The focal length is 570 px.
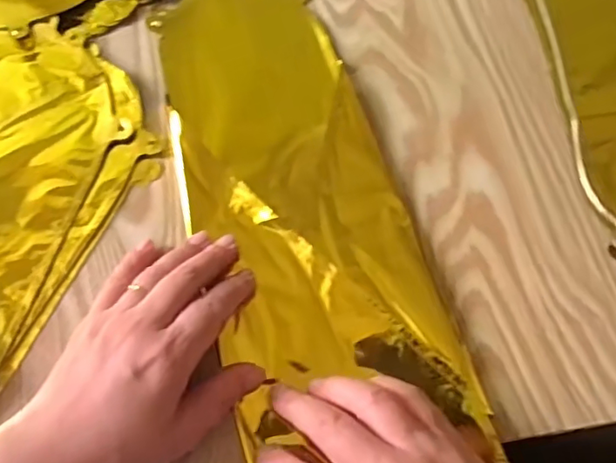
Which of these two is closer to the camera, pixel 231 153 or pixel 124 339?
pixel 124 339

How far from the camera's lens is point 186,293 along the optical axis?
0.299m

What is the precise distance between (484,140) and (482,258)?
0.084 metres

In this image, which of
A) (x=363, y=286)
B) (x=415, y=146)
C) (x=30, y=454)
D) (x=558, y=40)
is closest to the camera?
(x=30, y=454)

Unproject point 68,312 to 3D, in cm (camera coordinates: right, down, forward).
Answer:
(-14.5, 4.9, 32.5)

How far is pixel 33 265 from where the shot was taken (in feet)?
1.071

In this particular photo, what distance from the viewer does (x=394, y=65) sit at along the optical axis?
1.345 feet

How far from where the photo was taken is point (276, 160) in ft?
1.217

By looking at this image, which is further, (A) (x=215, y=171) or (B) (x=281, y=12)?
(B) (x=281, y=12)

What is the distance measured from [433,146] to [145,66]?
8.14 inches

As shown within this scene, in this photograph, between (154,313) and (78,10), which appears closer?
(154,313)

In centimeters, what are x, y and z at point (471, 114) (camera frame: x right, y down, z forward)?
(10.8, -8.0, 40.4)

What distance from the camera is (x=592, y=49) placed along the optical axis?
0.436 m

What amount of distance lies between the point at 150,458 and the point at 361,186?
0.203m

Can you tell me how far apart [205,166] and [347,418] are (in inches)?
7.05

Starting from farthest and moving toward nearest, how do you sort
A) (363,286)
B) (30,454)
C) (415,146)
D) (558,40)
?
(558,40)
(415,146)
(363,286)
(30,454)

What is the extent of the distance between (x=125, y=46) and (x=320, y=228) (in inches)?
7.79

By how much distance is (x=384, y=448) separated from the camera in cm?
26.1

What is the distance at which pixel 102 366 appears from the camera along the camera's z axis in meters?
0.269

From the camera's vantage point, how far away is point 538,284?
364mm

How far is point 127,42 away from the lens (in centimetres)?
39.8

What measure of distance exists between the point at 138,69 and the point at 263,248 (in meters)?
0.162

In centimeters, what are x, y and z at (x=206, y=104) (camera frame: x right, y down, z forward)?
(-7.1, -8.8, 38.2)
